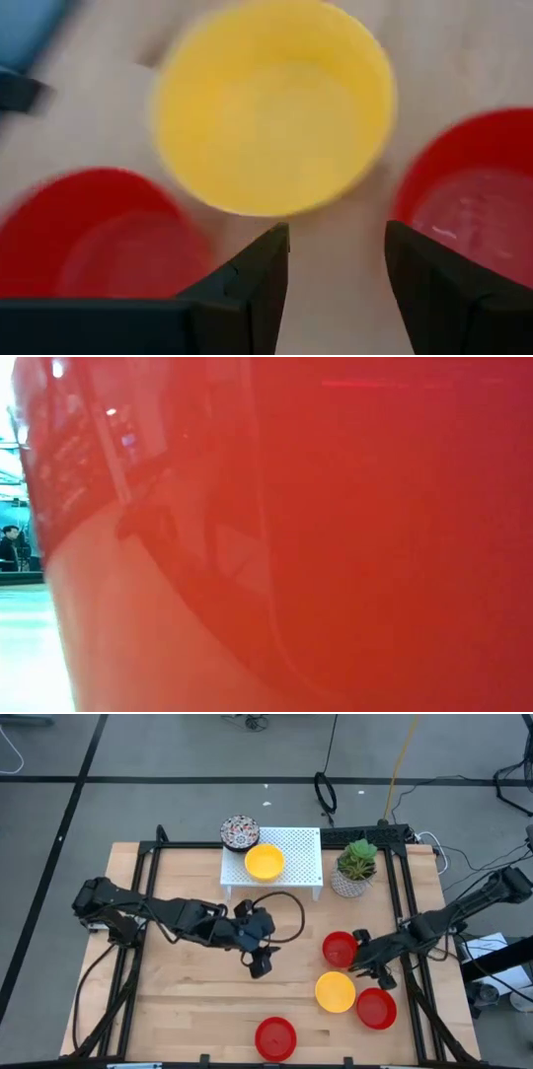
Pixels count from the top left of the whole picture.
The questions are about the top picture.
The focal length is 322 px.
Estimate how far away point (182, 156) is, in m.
0.16
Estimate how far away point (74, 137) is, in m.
0.21
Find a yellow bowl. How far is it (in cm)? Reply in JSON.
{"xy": [272, 104], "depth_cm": 19.9}
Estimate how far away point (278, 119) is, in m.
0.20
